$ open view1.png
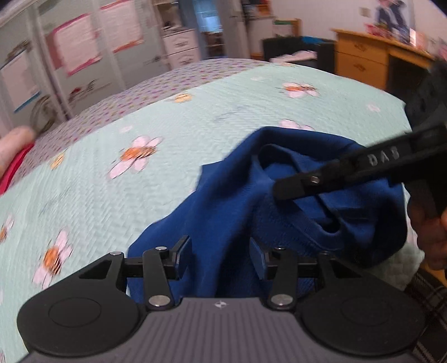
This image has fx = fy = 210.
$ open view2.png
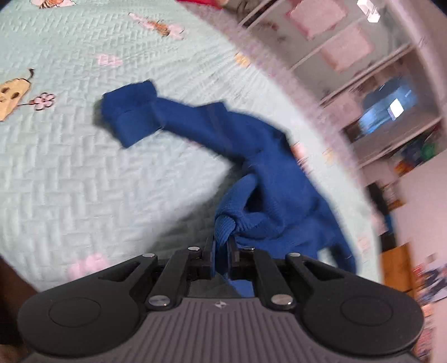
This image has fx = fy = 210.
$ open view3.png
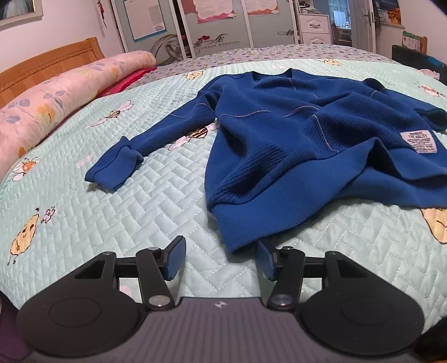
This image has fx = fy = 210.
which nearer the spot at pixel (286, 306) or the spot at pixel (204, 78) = the spot at pixel (286, 306)
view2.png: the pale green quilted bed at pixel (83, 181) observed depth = 194 millimetres
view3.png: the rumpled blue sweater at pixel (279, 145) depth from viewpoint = 196 millimetres
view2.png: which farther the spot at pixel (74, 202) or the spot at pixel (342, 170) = the spot at pixel (342, 170)
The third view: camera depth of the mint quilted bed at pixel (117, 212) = 232 millimetres
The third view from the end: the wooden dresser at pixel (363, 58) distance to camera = 940 millimetres
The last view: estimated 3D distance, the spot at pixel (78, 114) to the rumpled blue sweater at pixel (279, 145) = 914 millimetres
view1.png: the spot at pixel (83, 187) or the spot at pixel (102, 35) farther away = the spot at pixel (102, 35)
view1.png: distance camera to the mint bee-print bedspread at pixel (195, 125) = 554 millimetres
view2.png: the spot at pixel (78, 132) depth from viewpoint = 208 millimetres
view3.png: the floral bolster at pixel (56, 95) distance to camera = 579 millimetres
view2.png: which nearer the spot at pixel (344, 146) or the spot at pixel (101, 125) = the spot at pixel (101, 125)
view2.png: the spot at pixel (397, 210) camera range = 1867 millimetres
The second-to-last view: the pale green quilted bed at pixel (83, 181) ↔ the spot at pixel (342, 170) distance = 1114 millimetres
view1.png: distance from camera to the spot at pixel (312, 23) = 1515 millimetres
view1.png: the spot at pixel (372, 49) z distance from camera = 832 millimetres
